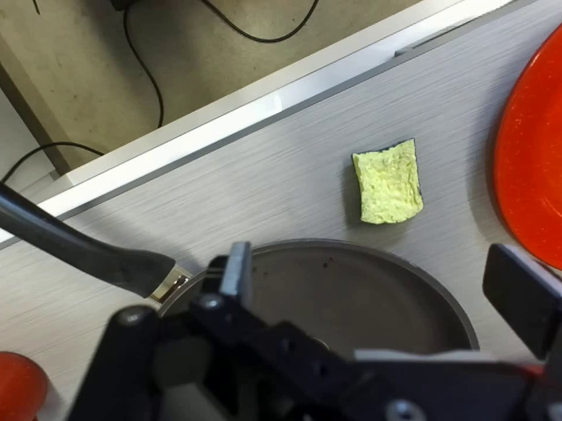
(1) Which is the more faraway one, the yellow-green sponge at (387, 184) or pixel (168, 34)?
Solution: Pixel (168, 34).
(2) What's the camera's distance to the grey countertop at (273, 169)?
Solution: 37.1cm.
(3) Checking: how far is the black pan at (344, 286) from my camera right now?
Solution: 41.2cm.
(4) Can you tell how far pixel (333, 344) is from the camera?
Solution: 43.7cm.
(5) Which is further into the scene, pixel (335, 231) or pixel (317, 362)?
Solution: Pixel (335, 231).
